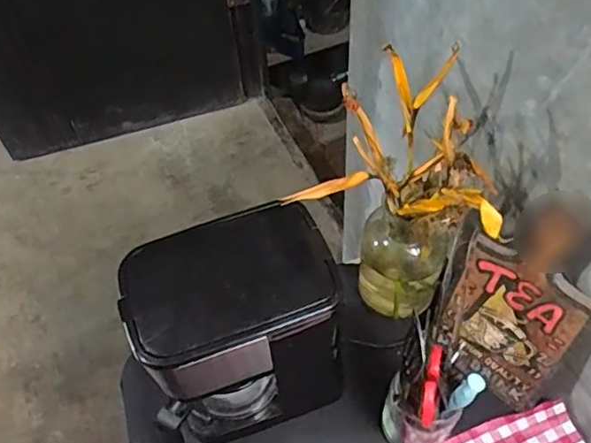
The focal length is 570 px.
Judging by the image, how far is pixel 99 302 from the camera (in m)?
1.665

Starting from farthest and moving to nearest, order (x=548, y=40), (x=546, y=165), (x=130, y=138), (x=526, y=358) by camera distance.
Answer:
(x=130, y=138) → (x=526, y=358) → (x=546, y=165) → (x=548, y=40)

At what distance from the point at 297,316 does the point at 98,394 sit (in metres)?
1.173

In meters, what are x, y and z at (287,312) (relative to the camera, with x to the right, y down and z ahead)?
(-0.008, 0.082, 0.515)

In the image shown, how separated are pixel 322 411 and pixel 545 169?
1.246ft

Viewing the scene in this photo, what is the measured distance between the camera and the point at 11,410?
4.839 ft

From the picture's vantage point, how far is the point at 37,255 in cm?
179.1

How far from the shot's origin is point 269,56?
8.310ft

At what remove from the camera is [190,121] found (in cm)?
217.8

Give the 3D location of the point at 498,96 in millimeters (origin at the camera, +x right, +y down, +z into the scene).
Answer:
(214, -132, 616)

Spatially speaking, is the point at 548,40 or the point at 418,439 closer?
the point at 548,40

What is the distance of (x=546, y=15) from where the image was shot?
50.6 cm

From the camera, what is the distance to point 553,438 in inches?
27.22

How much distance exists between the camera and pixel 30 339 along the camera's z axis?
1.632 m

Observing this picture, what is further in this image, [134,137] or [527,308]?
[134,137]

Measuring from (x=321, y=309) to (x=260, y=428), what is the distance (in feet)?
0.828

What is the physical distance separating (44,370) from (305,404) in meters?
1.126

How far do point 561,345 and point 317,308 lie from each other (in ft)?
0.918

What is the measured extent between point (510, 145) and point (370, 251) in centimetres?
21.1

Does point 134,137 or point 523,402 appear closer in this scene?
point 523,402

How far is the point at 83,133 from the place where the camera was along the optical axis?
82.82 inches

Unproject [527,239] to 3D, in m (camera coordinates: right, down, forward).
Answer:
(0.233, 0.018, 0.587)

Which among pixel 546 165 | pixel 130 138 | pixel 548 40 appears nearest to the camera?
pixel 548 40
